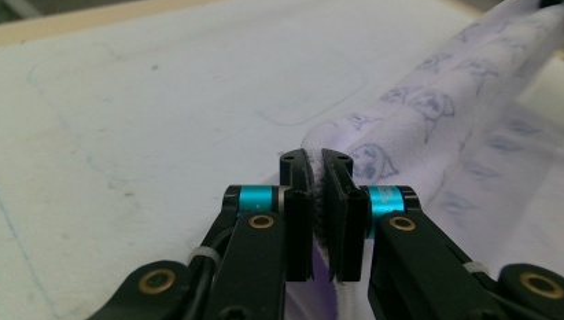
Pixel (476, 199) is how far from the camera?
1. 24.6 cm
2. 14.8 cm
1. 24.6 cm
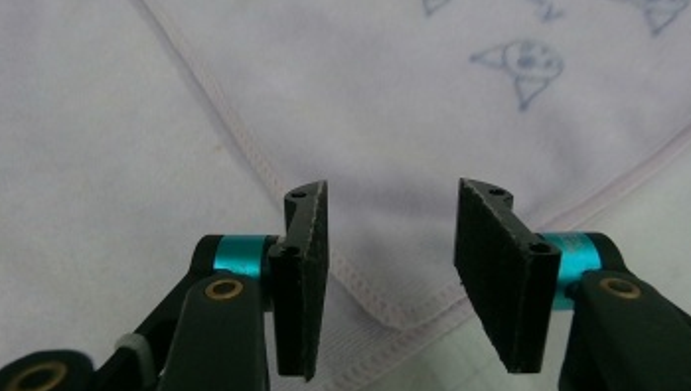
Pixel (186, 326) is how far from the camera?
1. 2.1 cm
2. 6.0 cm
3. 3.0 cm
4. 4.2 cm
2. 6.0 cm
